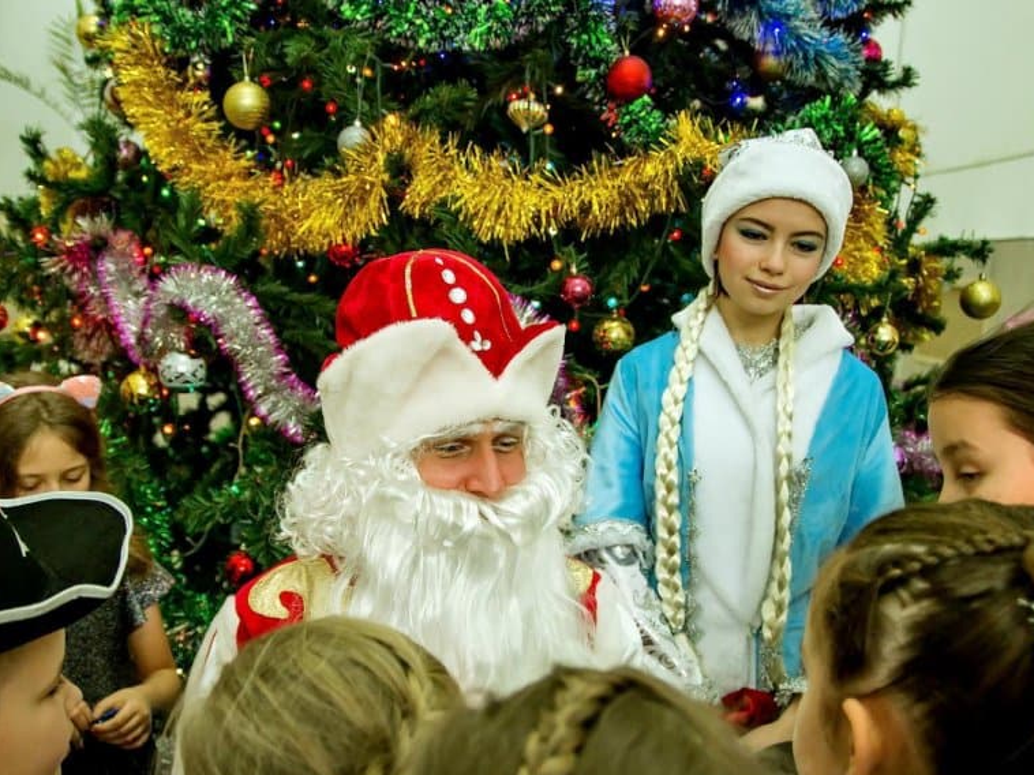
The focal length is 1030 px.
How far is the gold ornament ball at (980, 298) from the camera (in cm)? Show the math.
Edges: (982, 276), (982, 320)
Actual size ≈ 14.1 cm
Size in the image = 320 - 276 = 44 px
Distance from the camera = focal length * actual size / size in the image = 1030 * 14.1 / 44 = 330.1 cm
